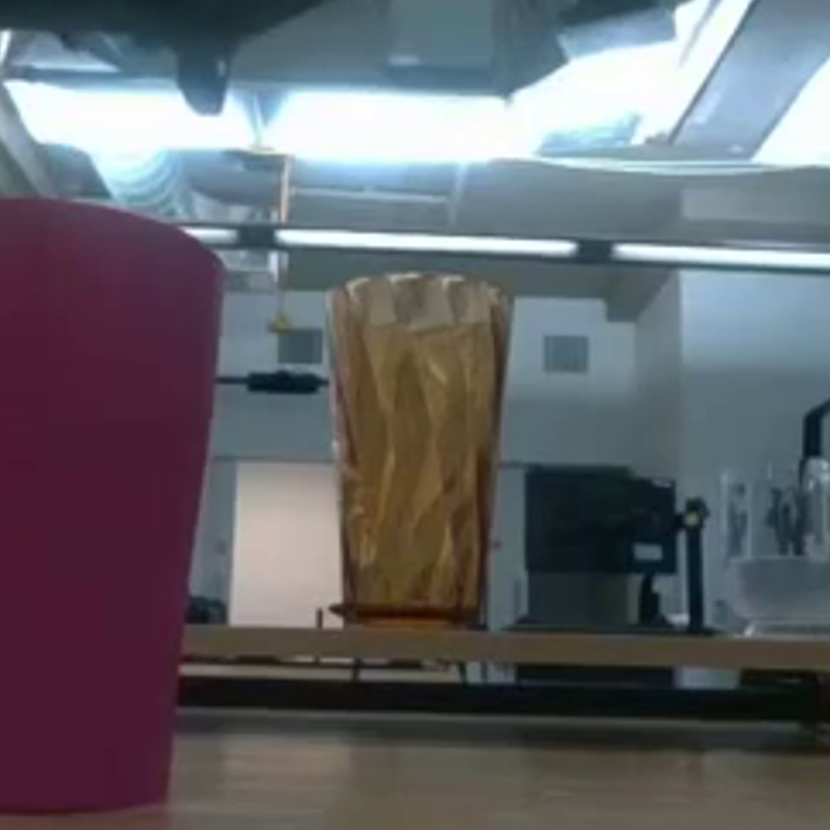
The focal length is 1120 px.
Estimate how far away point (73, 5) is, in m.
0.560
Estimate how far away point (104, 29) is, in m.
0.574
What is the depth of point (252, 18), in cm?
56.5
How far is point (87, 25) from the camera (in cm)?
57.2
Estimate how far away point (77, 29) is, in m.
0.578
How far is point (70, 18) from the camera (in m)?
0.568
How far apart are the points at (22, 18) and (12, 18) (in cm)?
0.6
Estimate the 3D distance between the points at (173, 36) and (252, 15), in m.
0.046
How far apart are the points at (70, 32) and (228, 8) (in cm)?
8.4
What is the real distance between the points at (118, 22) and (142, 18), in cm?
1.3
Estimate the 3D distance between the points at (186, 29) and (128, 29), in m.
0.030
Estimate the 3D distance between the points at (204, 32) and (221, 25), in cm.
1.0
